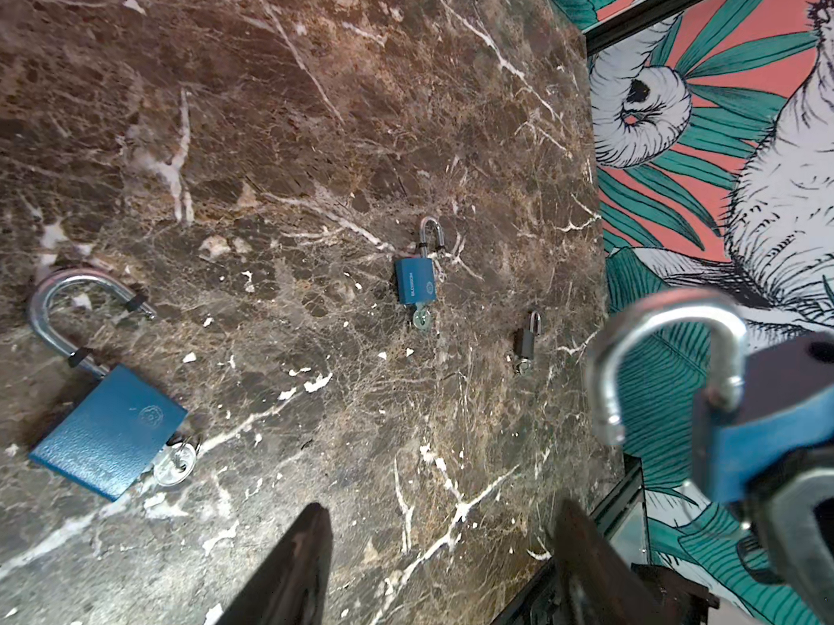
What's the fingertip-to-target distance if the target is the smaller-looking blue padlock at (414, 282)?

The smaller-looking blue padlock at (414, 282) is 24.1 centimeters away.

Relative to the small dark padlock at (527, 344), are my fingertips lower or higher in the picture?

The fingertips are lower in the picture.

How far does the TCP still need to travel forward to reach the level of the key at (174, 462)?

About 8.6 centimeters along the axis.

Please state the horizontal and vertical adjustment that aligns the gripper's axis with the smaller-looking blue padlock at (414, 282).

To line the gripper up with the smaller-looking blue padlock at (414, 282) in its own frame, it should move 2.0 centimeters to the left and 5.0 centimeters down.

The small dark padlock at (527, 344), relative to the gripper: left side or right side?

Easy: right.

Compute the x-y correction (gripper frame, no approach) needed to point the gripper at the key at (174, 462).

The alignment correction needed for the key at (174, 462) in gripper coordinates is 13.4 centimeters to the left and 7.5 centimeters down.

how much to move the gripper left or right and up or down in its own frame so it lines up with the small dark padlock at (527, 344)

In the gripper's frame, pointing the fingers straight at the small dark padlock at (527, 344) calls for a shift of 10.1 centimeters to the right and 16.4 centimeters down.

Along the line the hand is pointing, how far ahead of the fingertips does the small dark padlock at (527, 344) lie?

Roughly 32.2 centimeters ahead of the tips.

